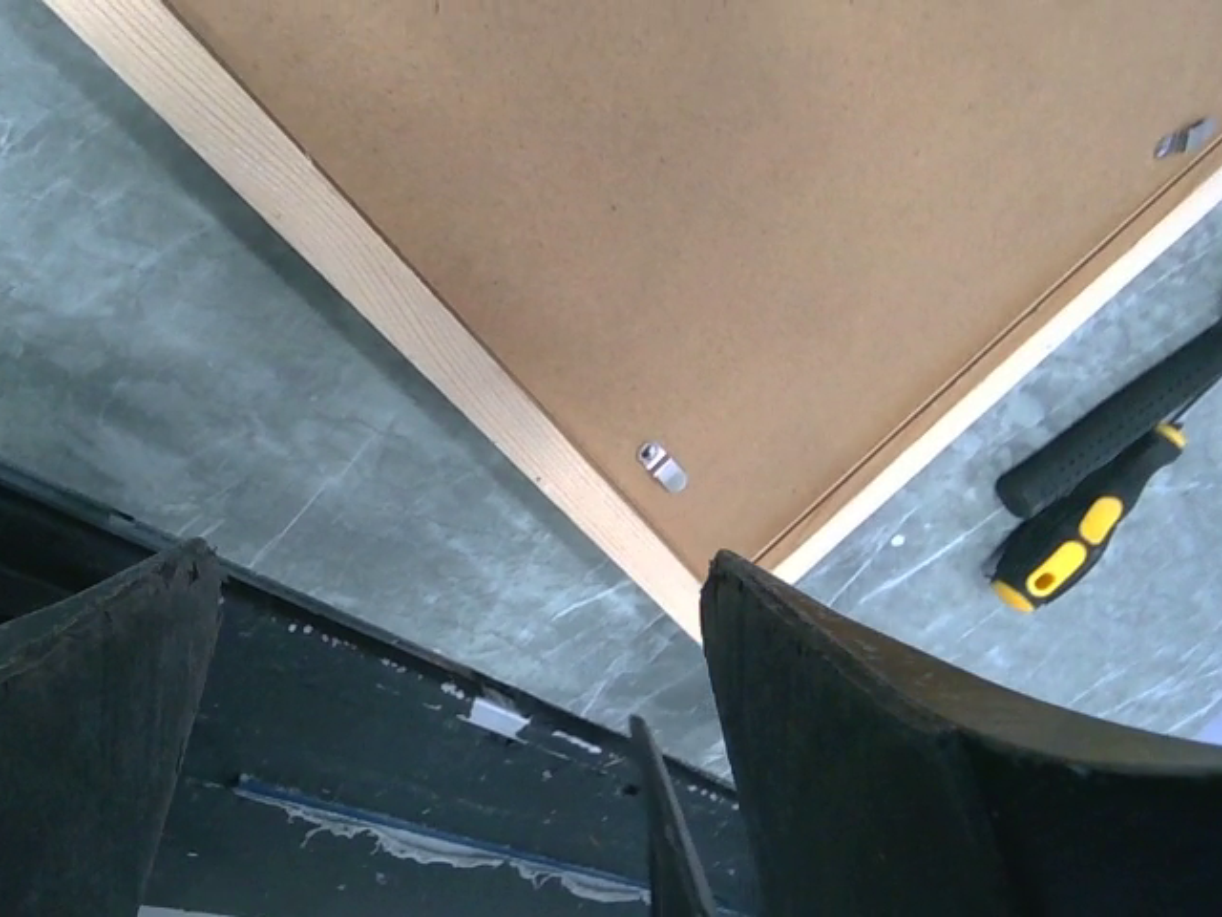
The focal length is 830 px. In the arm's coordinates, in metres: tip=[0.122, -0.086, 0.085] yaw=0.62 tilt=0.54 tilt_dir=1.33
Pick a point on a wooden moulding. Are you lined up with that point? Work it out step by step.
Wooden moulding: at (147, 46)
Going straight down, the gripper lands at: (341, 381)
Gap right in the picture ≈ -0.032 m
Gap up in the picture ≈ 0.078 m
Picture right, in the arm's axes = (cos(yaw), sin(yaw)) = (cos(0.62), sin(0.62)) = (0.814, 0.581)
Picture up, in the arm's axes = (-sin(yaw), cos(yaw)) = (-0.581, 0.814)
Move = gap right × picture right + gap up × picture up = -0.032 × (0.814, 0.581) + 0.078 × (-0.581, 0.814) = (-0.071, 0.045) m
Goal = tip + move = (0.122, -0.086) + (-0.071, 0.045) = (0.051, -0.041) m
Distance to move = √((-0.071)² + 0.045²) = 0.084 m
Lined up (within 0.02 m)? 0.084 ≥ 0.02, so no
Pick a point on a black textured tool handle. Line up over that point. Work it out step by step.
Black textured tool handle: at (1188, 371)
Going straight down, the gripper lands at: (341, 381)
Gap right in the picture ≈ 0.354 m
Gap up in the picture ≈ -0.051 m
Picture right, in the arm's axes = (cos(yaw), sin(yaw)) = (cos(0.62), sin(0.62)) = (0.814, 0.581)
Picture up, in the arm's axes = (-sin(yaw), cos(yaw)) = (-0.581, 0.814)
Move = gap right × picture right + gap up × picture up = 0.354 × (0.814, 0.581) + (-0.051) × (-0.581, 0.814) = (0.318, 0.164) m
Goal = tip + move = (0.122, -0.086) + (0.318, 0.164) = (0.440, 0.078) m
Distance to move = √(0.318² + 0.164²) = 0.358 m
Already lined up (within 0.02 m)? 0.358 ≥ 0.02, so no
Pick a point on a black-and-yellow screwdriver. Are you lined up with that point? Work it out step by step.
Black-and-yellow screwdriver: at (1053, 545)
Going straight down, the gripper lands at: (341, 381)
Gap right in the picture ≈ 0.299 m
Gap up in the picture ≈ -0.122 m
Picture right, in the arm's axes = (cos(yaw), sin(yaw)) = (cos(0.62), sin(0.62)) = (0.814, 0.581)
Picture up, in the arm's axes = (-sin(yaw), cos(yaw)) = (-0.581, 0.814)
Move = gap right × picture right + gap up × picture up = 0.299 × (0.814, 0.581) + (-0.122) × (-0.581, 0.814) = (0.314, 0.074) m
Goal = tip + move = (0.122, -0.086) + (0.314, 0.074) = (0.436, -0.012) m
Distance to move = √(0.314² + 0.074²) = 0.323 m
Lined up (within 0.02 m)? 0.323 ≥ 0.02, so no
